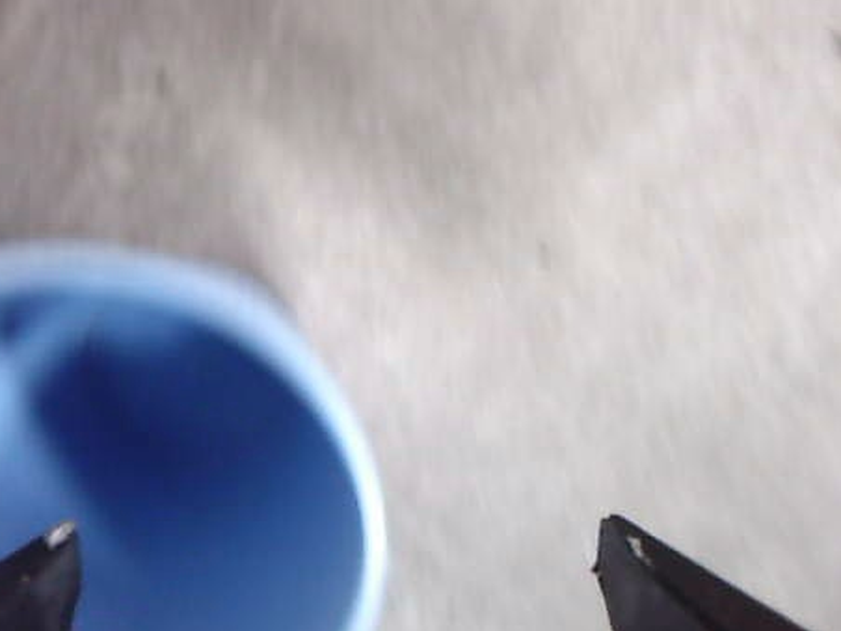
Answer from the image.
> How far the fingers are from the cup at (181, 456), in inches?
About 4.3 inches
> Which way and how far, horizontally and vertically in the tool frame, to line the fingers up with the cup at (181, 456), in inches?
1.7 inches to the left, then 1.4 inches down
